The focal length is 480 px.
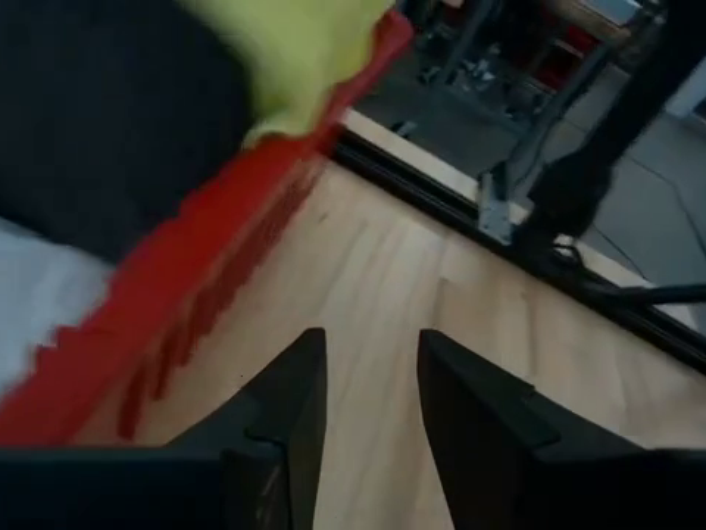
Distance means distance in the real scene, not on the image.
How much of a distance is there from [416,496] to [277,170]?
31.3 centimetres

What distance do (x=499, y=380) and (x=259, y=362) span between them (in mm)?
364

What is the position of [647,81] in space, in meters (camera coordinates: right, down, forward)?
(0.322, -0.200, 0.526)

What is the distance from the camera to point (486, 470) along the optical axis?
72mm

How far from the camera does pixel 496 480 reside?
0.069 m

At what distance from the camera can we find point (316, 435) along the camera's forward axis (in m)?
0.084

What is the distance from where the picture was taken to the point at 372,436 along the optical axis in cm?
41.8

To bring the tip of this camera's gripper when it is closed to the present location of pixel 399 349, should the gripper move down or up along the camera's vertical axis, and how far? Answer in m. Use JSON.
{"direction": "down", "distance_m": 0.069}

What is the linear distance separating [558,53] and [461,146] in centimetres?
94.2

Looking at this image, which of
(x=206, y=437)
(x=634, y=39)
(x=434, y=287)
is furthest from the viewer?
(x=634, y=39)

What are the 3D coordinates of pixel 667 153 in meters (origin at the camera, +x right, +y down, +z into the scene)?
(3.338, -1.180, 5.119)

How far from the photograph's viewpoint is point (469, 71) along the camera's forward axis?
2.791 meters

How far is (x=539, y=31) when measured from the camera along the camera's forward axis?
2.996 m

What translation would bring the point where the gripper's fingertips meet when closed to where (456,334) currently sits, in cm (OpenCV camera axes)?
(11.3, 6.2, 44.9)

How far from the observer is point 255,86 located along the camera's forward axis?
0.708ft

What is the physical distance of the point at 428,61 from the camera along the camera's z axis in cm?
379.0

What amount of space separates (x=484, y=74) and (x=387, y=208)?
2484 millimetres

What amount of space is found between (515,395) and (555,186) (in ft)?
2.075

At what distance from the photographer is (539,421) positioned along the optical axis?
65 millimetres

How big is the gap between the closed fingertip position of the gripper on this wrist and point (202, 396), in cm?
30.8

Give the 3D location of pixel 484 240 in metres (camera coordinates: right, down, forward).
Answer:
(0.195, -0.036, 0.712)

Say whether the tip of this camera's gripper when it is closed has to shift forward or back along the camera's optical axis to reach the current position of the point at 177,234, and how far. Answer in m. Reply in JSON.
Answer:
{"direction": "forward", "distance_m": 0.055}

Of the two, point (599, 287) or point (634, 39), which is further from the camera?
point (634, 39)

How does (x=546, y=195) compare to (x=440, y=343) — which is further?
(x=546, y=195)

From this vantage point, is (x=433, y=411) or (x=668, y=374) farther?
(x=668, y=374)

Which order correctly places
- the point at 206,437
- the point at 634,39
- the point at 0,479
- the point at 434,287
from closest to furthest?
the point at 0,479 → the point at 206,437 → the point at 434,287 → the point at 634,39

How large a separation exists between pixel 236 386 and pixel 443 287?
310mm
